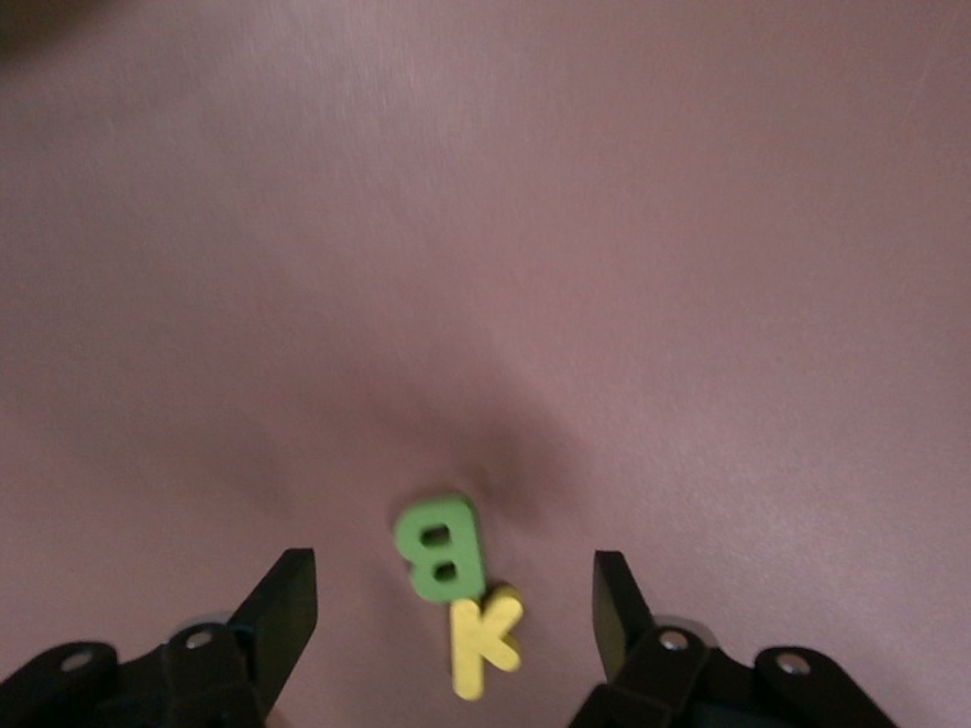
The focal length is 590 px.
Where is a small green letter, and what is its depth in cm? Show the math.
Location: (436, 534)
Opposite edges: (430, 500), (447, 601)
Size in pixels = √((447 - 430)² + (601 - 500)²) = 102 px
Physical size ≈ 3.3 cm
Distance from the camera = focal length · physical size / size in pixels = 590 · 3.3 / 102 = 19.1 cm
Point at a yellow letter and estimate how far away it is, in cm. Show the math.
Location: (480, 630)
Opposite edges: (452, 643), (518, 643)
Size in pixels = 518 - 452 = 66 px
Physical size ≈ 2.1 cm
Distance from the camera = focal length · physical size / size in pixels = 590 · 2.1 / 66 = 18.8 cm
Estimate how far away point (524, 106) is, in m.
0.177
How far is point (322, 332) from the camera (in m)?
0.184
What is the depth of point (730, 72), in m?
0.175
